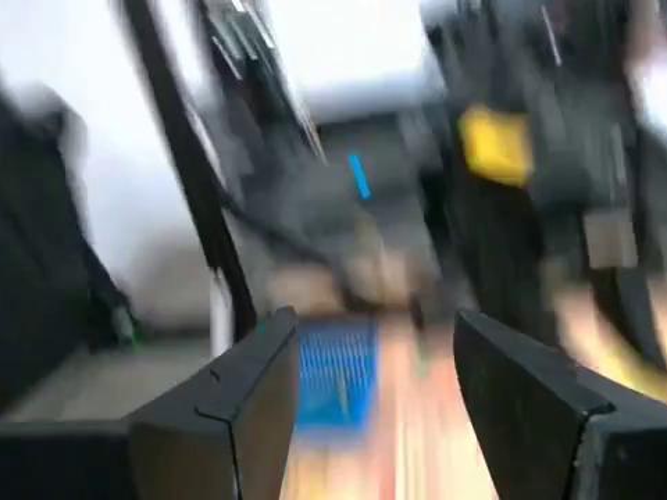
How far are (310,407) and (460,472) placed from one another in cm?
17.0

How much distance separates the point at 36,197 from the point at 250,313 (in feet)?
1.09

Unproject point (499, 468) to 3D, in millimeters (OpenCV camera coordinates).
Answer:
(31, 40, 82)

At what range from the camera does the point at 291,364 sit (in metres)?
0.09

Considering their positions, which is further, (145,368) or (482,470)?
(145,368)

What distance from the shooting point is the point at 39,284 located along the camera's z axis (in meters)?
0.63

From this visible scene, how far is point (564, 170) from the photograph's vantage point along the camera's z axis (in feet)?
0.92

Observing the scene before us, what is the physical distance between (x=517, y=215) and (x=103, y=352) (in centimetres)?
70.8

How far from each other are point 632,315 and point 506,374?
0.707 feet

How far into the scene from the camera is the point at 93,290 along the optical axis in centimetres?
71.8

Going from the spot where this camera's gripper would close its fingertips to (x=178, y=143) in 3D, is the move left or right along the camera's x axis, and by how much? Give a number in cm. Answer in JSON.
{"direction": "left", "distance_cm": 20.7}

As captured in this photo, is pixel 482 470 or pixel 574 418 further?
pixel 482 470

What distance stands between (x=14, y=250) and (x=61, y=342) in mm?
154

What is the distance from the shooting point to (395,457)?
0.45 m

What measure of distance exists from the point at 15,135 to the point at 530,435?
2.335 ft

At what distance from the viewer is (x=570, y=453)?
6.1 cm

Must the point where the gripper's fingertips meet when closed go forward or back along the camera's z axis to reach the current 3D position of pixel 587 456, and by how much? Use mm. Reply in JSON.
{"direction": "back", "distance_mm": 51}

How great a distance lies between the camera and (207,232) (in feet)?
2.02

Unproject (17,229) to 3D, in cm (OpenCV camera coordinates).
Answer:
(-41.9, -2.7, 60.0)

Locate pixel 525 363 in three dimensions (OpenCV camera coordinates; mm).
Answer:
(32, 19, 74)

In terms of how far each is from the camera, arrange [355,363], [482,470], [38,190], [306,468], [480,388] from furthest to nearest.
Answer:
[38,190] → [355,363] → [306,468] → [482,470] → [480,388]

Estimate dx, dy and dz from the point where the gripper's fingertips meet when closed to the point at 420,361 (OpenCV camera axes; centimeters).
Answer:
(9.8, 12.3, 46.0)

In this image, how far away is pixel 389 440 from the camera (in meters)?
0.47

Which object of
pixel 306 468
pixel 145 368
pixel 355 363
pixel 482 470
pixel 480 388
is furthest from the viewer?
pixel 145 368

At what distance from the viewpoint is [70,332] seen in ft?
2.23

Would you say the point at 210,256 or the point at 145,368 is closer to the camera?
the point at 210,256

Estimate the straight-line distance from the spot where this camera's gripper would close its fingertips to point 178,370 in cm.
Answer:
63.1
